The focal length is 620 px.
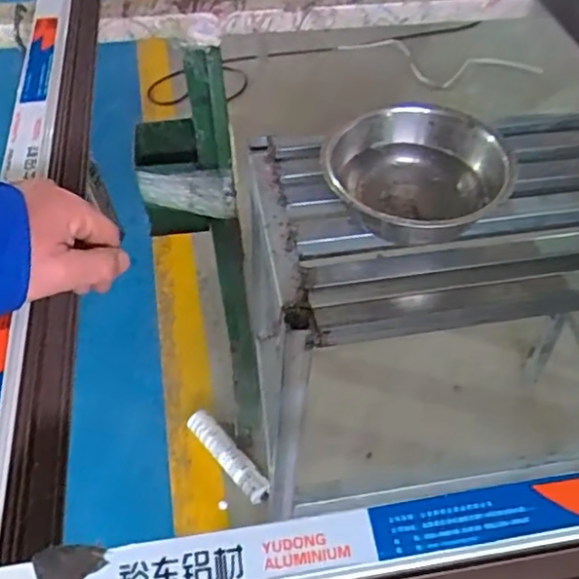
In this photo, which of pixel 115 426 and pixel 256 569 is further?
pixel 115 426

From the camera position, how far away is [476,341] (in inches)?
53.95

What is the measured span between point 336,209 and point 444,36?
1856 millimetres

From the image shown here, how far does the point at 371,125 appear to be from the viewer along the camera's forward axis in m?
0.739

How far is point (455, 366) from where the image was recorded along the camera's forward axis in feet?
4.546

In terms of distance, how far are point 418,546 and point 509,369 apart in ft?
3.736

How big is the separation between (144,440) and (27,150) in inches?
37.69

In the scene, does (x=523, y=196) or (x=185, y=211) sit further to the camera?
(x=185, y=211)

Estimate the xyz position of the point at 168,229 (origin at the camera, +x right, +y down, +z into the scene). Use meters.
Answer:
(-0.211, -0.104, 1.075)

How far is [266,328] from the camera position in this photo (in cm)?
108.9

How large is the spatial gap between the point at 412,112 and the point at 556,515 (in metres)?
0.524

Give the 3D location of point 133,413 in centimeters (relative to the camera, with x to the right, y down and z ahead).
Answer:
(-34.9, 27.7, 138.3)

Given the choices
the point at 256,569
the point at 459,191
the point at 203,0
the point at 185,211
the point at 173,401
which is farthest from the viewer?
the point at 173,401

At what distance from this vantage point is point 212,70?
0.860 meters

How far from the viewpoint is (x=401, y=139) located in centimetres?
74.1

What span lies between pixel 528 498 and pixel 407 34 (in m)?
2.295

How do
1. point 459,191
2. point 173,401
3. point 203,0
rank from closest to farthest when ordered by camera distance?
1. point 459,191
2. point 203,0
3. point 173,401

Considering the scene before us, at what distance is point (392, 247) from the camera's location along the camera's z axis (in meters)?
0.698

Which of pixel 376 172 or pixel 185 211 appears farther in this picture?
pixel 185 211

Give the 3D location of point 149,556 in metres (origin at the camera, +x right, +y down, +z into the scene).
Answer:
(-0.069, 0.132, 0.306)

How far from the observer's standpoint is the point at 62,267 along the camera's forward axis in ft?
1.328

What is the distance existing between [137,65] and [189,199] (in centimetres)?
136.2

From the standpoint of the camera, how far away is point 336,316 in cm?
61.3
